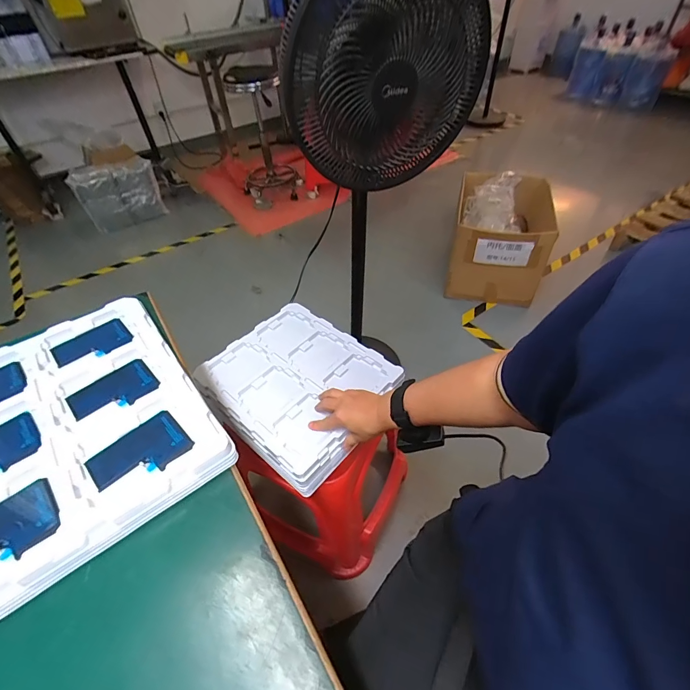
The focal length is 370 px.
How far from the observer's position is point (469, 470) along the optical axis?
103.2cm

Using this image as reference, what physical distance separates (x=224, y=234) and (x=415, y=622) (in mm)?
2027

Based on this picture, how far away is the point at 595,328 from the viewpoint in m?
0.189

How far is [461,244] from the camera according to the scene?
1393mm

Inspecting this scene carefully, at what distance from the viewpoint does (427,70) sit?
22.59 inches

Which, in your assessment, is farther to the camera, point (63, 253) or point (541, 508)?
point (63, 253)

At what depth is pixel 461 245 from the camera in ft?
4.576

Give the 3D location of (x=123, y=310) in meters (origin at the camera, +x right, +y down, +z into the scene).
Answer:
(-0.308, -0.048, 0.515)

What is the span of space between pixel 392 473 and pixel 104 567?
710mm

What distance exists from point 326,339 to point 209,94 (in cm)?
204.6

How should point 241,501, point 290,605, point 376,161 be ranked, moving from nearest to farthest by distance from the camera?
1. point 290,605
2. point 241,501
3. point 376,161

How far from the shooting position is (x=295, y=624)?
0.296 m

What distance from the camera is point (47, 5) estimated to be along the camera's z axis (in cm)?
166.8

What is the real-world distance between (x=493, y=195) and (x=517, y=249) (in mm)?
237

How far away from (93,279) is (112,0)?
1.332 metres

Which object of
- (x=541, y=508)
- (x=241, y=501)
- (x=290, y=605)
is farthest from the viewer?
(x=241, y=501)

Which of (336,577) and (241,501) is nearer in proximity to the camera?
(241,501)

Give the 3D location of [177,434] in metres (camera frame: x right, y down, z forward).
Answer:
(-0.176, 0.093, 0.388)

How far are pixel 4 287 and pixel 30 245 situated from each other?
25.0 cm

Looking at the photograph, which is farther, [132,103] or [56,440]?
[132,103]

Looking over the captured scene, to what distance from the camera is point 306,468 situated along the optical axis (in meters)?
0.584

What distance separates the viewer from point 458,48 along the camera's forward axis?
571mm

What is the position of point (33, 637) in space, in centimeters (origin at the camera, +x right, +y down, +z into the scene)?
(-24.8, 23.3, 29.5)
